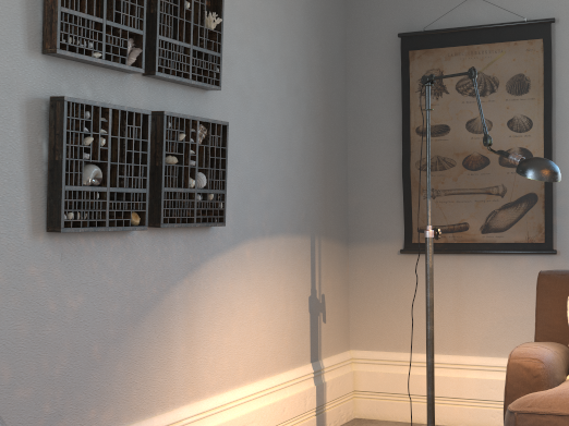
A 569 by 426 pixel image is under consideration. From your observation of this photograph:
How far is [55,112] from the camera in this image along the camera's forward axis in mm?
2939

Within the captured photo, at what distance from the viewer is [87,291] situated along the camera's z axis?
3.14 m

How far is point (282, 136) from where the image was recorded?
4.46 metres

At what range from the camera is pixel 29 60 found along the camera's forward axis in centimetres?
290

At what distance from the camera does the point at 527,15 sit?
4.75 metres

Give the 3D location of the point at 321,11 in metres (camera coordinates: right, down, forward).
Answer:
(0.18, -1.01, 4.87)

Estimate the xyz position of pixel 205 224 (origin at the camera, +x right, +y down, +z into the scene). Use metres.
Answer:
(-0.30, 0.05, 3.70)

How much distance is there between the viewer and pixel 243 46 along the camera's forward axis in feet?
13.5

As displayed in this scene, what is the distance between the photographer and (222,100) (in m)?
3.96

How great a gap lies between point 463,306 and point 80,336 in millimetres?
2377

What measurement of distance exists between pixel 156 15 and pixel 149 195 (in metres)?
0.63

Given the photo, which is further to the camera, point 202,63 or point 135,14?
point 202,63

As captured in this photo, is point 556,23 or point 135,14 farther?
point 556,23

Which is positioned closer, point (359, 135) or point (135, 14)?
point (135, 14)

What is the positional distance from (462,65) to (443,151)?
44 centimetres

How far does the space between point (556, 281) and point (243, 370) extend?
1382mm

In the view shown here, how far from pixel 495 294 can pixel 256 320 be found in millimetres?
1326

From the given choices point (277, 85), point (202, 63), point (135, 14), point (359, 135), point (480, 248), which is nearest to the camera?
point (135, 14)

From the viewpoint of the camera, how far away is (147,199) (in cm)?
334

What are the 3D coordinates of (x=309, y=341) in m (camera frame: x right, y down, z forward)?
(0.12, 0.63, 4.69)

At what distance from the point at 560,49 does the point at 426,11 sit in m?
0.72

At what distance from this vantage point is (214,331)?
3865 mm

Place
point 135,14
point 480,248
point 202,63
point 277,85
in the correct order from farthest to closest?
point 480,248 → point 277,85 → point 202,63 → point 135,14
